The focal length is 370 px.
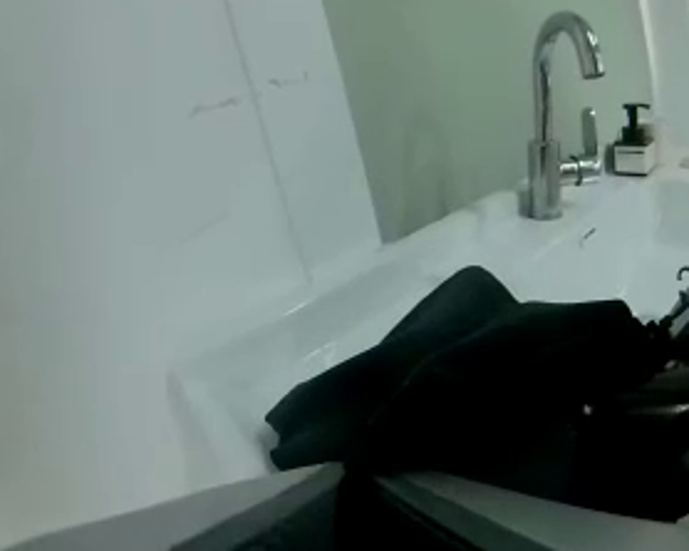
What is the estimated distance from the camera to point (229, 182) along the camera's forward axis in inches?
12.38

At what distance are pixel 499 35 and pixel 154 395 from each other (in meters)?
0.804

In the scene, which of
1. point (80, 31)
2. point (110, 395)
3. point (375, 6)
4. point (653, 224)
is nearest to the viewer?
point (80, 31)

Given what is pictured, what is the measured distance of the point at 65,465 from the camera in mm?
284

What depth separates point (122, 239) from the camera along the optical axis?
0.921 ft

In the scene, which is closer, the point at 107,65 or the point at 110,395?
the point at 107,65

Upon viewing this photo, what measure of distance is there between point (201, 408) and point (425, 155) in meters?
0.495

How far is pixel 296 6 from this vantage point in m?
0.305

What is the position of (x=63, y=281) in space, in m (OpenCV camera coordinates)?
(-0.227, 0.004, 0.262)

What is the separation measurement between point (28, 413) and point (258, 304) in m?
0.235

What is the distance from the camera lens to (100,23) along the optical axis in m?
0.232

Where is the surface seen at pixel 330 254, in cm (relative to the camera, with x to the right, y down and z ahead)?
(-1.4, -2.2, 38.0)

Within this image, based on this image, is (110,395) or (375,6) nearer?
(110,395)

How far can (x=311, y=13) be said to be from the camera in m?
0.313

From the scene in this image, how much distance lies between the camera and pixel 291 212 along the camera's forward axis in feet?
1.143

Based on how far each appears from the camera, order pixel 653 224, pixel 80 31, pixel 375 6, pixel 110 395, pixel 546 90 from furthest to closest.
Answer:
pixel 653 224, pixel 375 6, pixel 546 90, pixel 110 395, pixel 80 31

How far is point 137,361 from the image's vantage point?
0.305m

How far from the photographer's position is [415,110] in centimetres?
55.9

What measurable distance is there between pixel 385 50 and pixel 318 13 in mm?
229

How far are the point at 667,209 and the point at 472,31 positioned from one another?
1.587 feet

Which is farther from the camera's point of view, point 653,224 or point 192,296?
point 653,224

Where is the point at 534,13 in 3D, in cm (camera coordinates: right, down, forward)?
(40.9, -56.9, 66.6)

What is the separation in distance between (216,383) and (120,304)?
0.107 m
